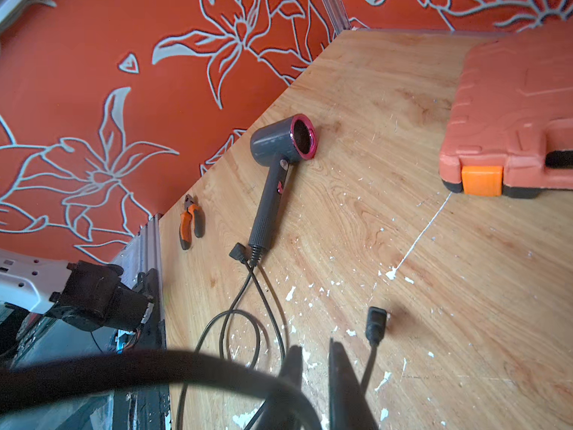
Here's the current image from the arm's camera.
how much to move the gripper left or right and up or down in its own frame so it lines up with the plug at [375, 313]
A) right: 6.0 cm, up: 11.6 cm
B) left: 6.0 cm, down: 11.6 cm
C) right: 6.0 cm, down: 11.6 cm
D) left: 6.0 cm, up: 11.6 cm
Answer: C)
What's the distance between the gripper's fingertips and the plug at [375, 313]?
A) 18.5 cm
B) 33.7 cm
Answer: A)
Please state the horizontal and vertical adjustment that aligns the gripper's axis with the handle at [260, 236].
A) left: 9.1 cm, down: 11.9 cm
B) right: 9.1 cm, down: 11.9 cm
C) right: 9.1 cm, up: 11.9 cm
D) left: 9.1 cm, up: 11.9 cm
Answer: A)
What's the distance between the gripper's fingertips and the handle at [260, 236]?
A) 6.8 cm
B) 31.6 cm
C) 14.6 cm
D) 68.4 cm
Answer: B)
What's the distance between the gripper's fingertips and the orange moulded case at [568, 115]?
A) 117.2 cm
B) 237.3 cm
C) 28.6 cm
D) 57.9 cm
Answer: C)
